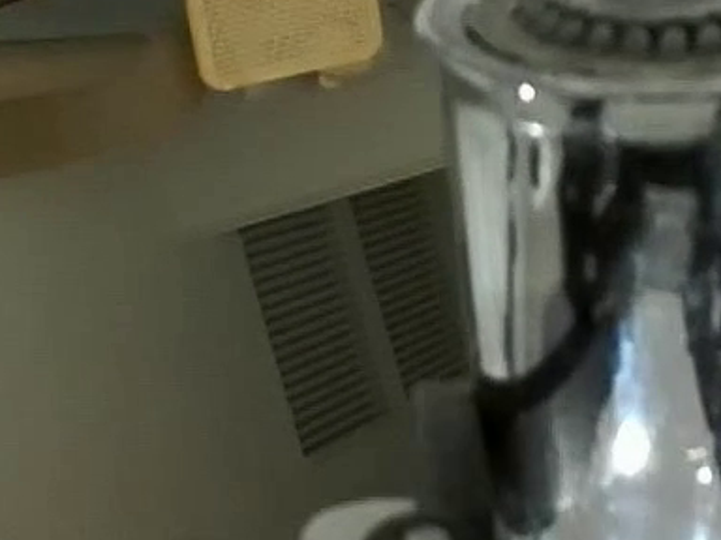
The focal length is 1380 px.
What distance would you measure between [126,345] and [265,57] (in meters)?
3.155

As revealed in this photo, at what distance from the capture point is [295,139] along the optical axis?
6491 millimetres

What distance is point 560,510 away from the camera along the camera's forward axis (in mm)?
152

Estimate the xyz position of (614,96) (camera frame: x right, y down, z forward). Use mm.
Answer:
(24, -16, 128)

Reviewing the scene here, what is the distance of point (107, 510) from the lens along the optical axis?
5.950m

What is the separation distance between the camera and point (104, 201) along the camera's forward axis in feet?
20.435

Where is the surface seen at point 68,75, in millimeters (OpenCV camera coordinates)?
(-1032, -686, 4936)

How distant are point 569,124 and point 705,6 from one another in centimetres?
2.0

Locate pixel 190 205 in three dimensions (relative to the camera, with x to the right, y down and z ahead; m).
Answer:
(-0.810, -0.307, 6.623)

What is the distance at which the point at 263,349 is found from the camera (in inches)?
271.26

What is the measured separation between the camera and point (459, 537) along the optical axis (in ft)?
0.415

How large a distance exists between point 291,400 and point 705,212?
6.924 m

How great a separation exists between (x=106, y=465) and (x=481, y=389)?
19.708 feet

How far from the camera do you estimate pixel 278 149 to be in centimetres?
652.8

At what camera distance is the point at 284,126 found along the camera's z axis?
6512 mm

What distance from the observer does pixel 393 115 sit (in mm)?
6243

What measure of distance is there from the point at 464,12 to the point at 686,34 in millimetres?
23
